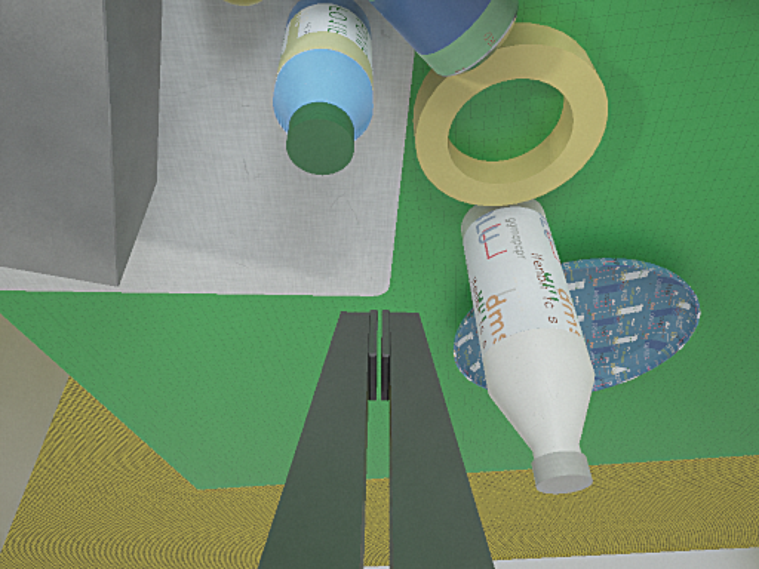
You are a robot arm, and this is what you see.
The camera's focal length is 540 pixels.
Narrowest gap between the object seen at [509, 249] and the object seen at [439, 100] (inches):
0.4 inches
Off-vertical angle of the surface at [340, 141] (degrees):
90°
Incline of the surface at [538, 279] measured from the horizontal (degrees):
90°
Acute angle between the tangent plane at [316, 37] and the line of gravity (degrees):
0°
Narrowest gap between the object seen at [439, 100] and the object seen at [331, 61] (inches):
1.5 inches
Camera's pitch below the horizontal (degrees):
39°
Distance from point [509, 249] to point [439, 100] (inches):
4.4 inches
